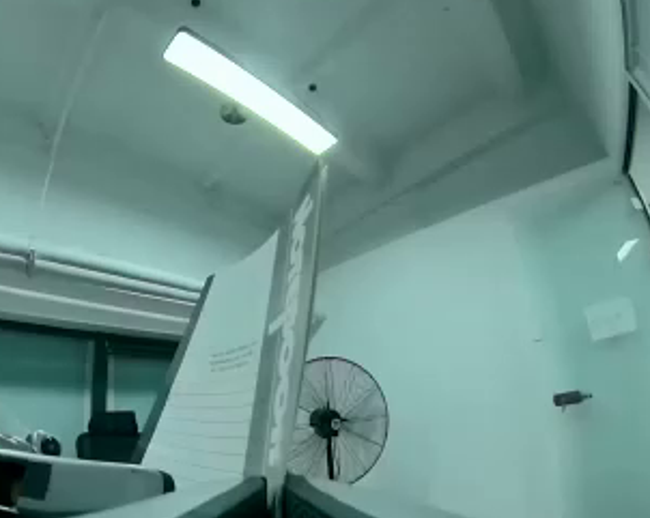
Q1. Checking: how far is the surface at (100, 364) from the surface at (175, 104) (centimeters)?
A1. 198.5 centimeters

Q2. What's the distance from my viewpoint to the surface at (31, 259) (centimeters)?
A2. 134.6 centimeters

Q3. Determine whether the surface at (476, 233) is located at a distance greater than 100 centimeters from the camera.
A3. yes

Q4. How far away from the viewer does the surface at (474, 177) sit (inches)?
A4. 97.6 inches

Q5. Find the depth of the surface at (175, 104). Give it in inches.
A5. 84.3 inches

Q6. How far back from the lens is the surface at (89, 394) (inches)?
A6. 72.3 inches

